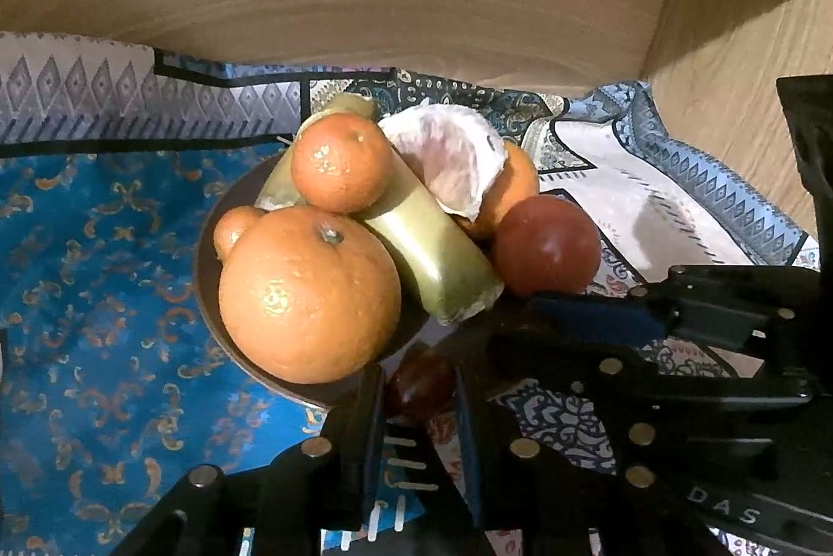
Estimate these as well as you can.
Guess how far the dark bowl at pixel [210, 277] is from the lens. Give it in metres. 0.153 metres
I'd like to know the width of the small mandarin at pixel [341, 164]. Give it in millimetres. 35 millimetres
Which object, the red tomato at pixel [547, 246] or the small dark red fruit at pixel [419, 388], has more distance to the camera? the red tomato
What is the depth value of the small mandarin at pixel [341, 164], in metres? 0.118 metres
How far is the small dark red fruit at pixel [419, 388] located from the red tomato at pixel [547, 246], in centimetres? 7.6 centimetres
